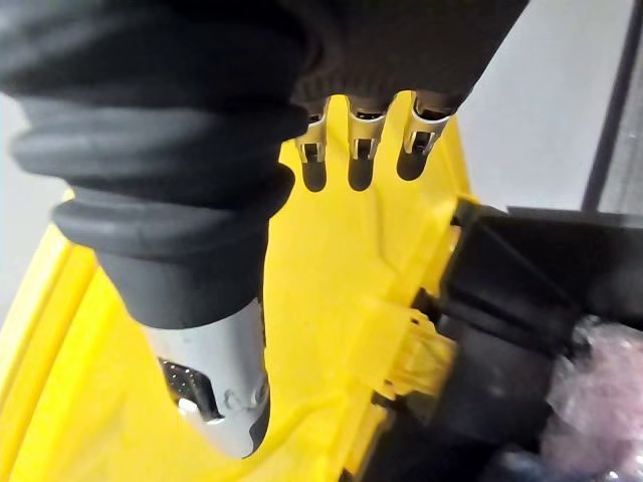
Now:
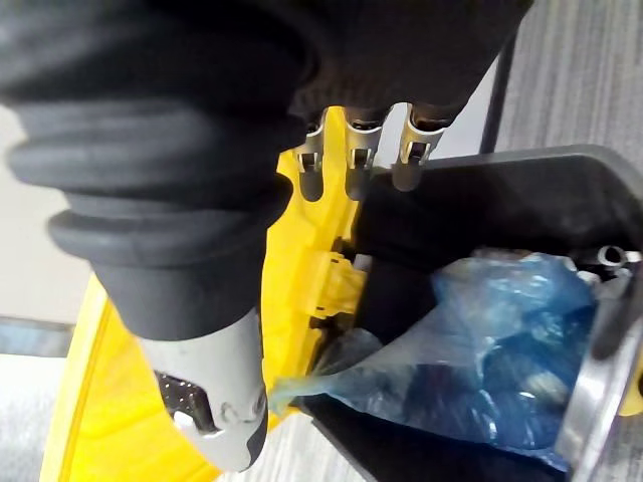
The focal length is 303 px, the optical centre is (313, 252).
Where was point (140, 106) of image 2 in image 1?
on the gripper
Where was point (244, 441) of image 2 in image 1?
on the gripper
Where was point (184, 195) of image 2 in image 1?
on the gripper
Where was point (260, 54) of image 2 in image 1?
on the gripper
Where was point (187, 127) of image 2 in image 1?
on the gripper
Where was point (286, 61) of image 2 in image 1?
on the gripper
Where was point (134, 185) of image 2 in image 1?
on the gripper
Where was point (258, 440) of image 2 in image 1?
on the gripper
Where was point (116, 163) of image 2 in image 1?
on the gripper
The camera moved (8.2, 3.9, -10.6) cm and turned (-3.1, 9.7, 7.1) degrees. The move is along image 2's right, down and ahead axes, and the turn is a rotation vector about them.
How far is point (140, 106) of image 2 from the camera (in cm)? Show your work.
In image 1: it moves with the camera, so can't triangulate
Estimated depth ~ 4.1 cm
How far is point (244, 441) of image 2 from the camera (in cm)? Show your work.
In image 1: it moves with the camera, so can't triangulate
Estimated depth ~ 8.1 cm
